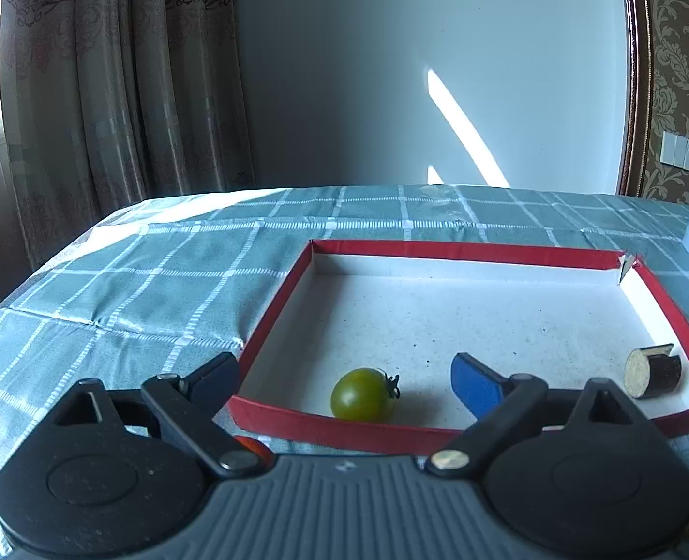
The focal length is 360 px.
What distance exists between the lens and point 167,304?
306mm

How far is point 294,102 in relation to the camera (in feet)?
3.55

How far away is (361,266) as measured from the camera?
1.071 feet

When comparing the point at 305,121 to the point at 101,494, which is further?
the point at 305,121

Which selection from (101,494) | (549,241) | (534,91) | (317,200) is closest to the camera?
(101,494)

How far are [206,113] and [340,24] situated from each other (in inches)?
19.87

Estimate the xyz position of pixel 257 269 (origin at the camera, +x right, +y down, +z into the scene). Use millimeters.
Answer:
(-86, -10, 347)

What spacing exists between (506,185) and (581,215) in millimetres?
582

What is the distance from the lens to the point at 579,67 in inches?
27.86

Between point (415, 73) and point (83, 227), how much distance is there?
0.99m

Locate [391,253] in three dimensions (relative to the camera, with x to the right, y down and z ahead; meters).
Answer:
(0.041, -0.023, 0.319)

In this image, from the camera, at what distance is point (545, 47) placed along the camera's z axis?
0.72m

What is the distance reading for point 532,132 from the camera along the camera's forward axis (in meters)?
0.87

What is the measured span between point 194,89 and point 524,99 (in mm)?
987

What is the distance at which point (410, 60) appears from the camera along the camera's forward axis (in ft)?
2.94

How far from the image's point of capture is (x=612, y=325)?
0.24m

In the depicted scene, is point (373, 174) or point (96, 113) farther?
point (373, 174)

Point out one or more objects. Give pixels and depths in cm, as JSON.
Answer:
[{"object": "red-rimmed tray", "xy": [511, 249], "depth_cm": 29.8}, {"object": "green tomato", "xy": [362, 395], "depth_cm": 17.9}, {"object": "checked tablecloth", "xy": [162, 273], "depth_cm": 35.6}]
